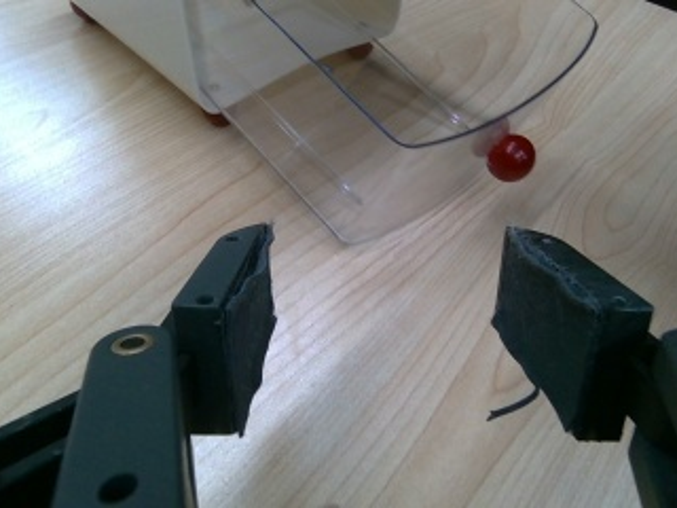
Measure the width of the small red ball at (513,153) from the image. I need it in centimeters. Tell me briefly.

The physical width of the small red ball at (513,153) comes out to 1.6 cm.

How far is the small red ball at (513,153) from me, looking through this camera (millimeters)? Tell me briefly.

From the lens, the small red ball at (513,153) is about 162 mm away.

